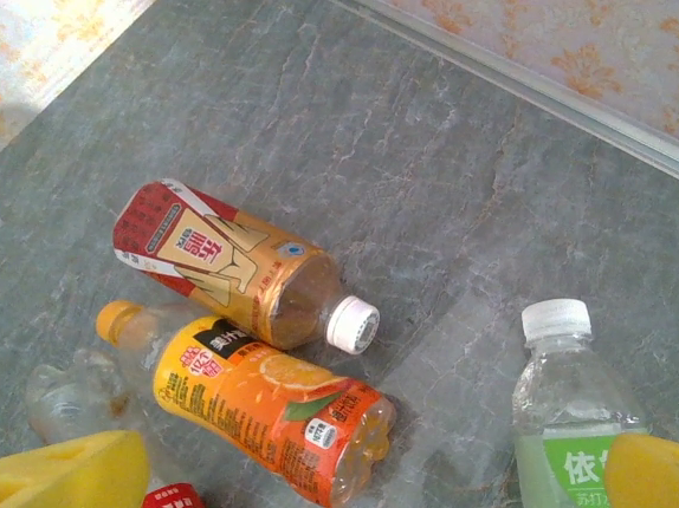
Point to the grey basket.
Grey basket not found
What distance is the red-gold bottle at column 222, row 266 from the camera at? (Unit: inches) No need to be exact. Number only.
10
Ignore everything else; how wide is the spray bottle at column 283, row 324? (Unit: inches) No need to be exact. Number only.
Not found
open gripper how much for the orange bottle at column 270, row 408? (Unit: inches) No need to be exact. Number only.
2
